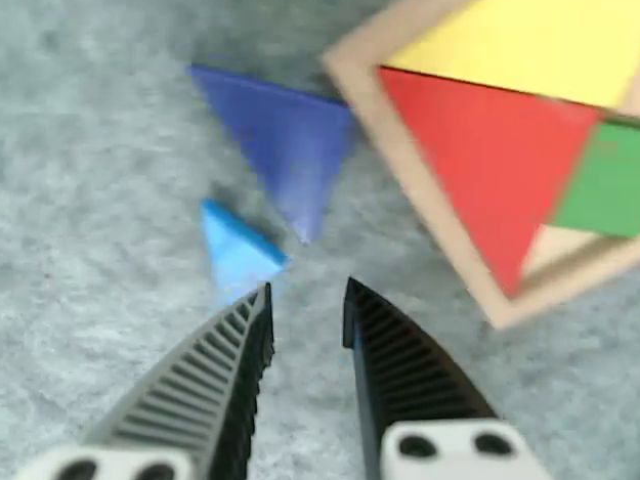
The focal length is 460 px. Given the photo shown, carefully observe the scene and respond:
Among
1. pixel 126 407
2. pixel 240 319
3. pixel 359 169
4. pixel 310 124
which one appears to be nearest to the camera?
pixel 126 407

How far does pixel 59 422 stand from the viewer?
8.22 inches

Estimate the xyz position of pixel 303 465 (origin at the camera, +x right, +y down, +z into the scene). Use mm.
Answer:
(-8, 111, 232)

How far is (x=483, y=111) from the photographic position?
0.426ft

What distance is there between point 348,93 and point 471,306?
0.324 feet

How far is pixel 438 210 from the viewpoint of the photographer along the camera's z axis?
0.148m

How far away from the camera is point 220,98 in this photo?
130mm

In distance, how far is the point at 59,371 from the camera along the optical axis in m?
0.193

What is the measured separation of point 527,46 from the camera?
0.395ft

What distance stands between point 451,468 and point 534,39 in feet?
0.344

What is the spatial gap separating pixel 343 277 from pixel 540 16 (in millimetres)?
101

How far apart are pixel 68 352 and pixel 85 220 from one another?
0.063 meters

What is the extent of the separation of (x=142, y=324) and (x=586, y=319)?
171mm

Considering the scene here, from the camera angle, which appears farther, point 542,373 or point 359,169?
point 542,373

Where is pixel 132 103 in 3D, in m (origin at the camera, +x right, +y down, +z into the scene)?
(-0.057, -0.042, 0.141)

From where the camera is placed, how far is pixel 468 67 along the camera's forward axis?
0.404 ft

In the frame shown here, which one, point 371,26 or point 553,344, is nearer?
point 371,26

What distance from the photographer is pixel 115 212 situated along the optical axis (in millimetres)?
158

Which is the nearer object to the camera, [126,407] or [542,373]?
[126,407]

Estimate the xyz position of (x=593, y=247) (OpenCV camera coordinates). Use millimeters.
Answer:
(94, 2, 163)

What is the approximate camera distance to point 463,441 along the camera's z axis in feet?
0.241

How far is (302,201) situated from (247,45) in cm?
4.8

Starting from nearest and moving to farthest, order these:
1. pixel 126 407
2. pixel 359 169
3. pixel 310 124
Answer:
pixel 126 407, pixel 310 124, pixel 359 169
